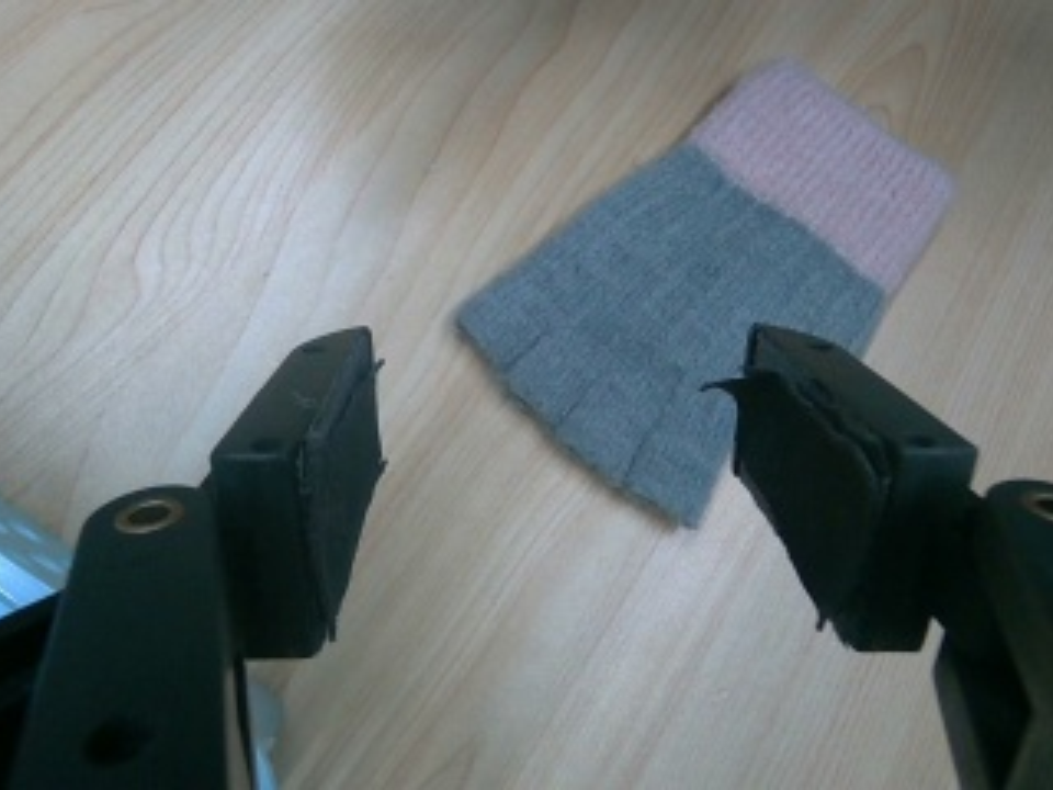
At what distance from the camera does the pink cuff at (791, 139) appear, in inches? 10.1 in
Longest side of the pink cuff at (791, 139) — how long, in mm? 87 mm
